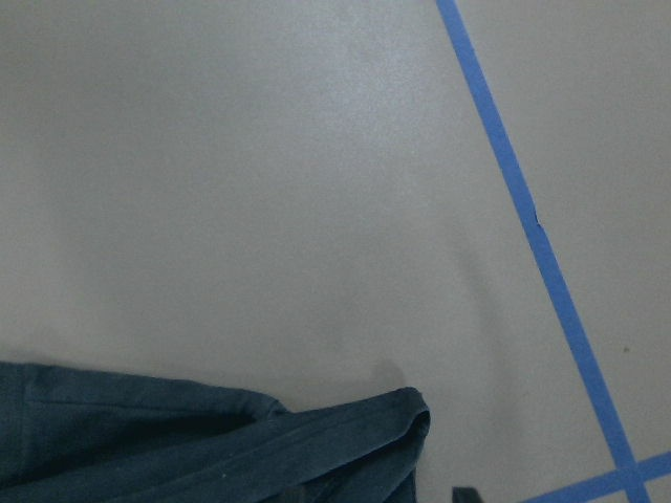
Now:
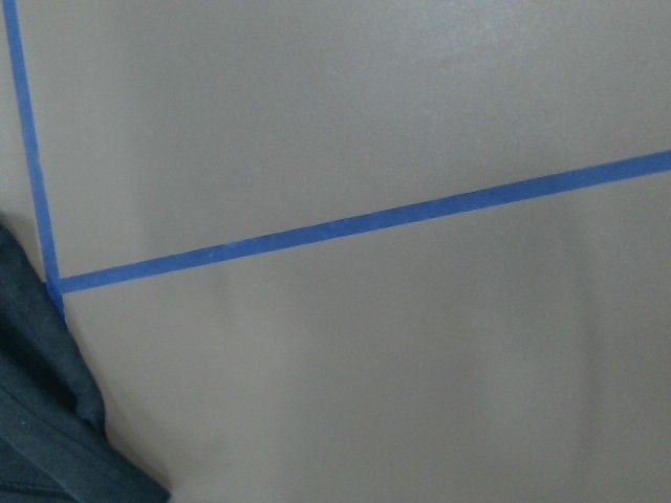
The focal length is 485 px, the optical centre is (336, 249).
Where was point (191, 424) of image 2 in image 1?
out of view
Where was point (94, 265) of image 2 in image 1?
out of view
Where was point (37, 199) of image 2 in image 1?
out of view
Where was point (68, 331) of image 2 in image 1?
out of view
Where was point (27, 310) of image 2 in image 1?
out of view
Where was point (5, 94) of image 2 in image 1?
out of view
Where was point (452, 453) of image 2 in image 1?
out of view
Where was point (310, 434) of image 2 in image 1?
out of view
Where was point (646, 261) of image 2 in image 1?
out of view
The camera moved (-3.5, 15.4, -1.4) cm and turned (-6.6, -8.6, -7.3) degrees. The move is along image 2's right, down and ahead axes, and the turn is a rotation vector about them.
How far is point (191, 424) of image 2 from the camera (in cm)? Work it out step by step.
In image 1: out of view, so can't triangulate
Depth ≈ 28.9 cm
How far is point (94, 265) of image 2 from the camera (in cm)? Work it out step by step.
In image 1: out of view, so can't triangulate
Depth ≈ 30.5 cm
